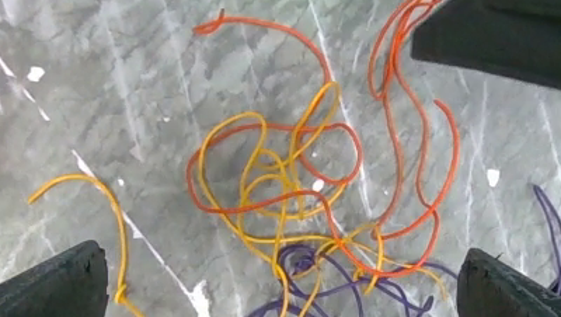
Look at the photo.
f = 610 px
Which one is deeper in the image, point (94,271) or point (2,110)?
Point (2,110)

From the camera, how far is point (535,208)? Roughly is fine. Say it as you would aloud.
Thirty-five centimetres

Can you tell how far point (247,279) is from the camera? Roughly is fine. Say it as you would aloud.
Twenty-nine centimetres

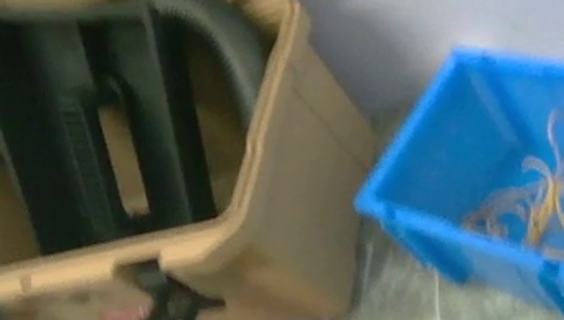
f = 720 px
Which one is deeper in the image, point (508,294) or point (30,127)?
Point (30,127)

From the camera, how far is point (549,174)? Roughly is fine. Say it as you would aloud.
Fifty-six centimetres

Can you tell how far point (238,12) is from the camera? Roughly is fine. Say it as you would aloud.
Sixty-two centimetres

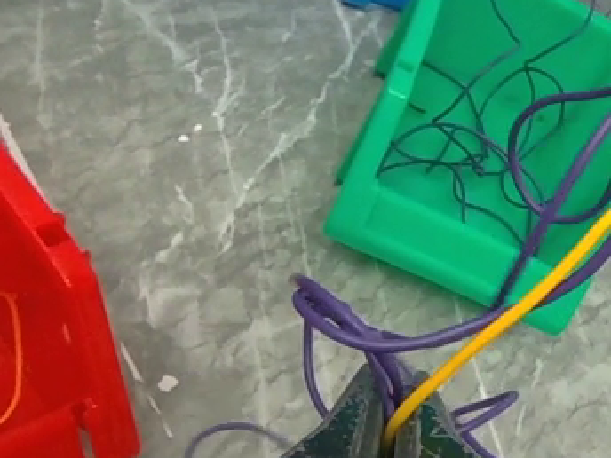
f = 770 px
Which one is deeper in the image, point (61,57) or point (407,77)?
Point (61,57)

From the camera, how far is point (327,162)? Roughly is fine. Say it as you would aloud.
Thirty-nine centimetres

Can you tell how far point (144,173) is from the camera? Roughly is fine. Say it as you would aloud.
Thirty-five centimetres

